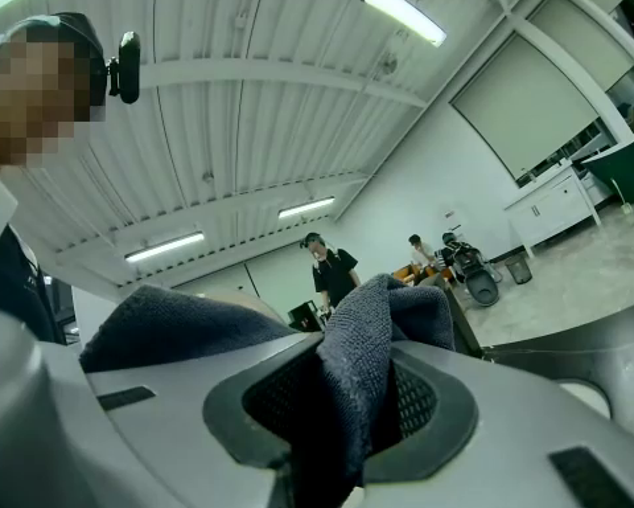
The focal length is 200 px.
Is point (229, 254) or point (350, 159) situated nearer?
point (350, 159)

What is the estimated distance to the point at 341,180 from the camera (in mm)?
3698

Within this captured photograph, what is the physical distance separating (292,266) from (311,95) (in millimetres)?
3582

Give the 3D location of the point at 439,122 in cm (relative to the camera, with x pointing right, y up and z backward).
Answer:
(196.7, 215.2, -248.8)

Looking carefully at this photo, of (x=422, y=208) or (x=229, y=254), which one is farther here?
(x=229, y=254)

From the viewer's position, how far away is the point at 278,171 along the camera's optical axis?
2.803m

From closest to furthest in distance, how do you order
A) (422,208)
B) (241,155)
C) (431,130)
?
(241,155), (431,130), (422,208)

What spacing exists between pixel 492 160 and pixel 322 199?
289.4 centimetres

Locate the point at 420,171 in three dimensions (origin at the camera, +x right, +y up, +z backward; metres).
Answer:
(1.841, 1.473, -3.084)

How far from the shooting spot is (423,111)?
2454 millimetres

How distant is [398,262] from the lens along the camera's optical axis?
13.638 ft

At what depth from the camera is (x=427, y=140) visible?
9.110ft

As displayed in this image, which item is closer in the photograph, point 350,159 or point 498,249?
point 498,249

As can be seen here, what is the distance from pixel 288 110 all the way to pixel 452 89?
261.2cm

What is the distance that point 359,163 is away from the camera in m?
3.620

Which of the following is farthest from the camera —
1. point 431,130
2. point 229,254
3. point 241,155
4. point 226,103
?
point 229,254

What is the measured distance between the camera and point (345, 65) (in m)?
1.557

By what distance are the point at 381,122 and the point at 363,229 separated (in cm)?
252.9

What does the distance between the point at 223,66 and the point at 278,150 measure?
133.8 centimetres

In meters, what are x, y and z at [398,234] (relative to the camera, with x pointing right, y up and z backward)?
(1.694, 0.389, -3.929)

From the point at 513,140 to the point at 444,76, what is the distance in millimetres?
1387

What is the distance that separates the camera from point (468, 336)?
26.6 centimetres

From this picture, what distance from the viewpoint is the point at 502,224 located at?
87.55 inches
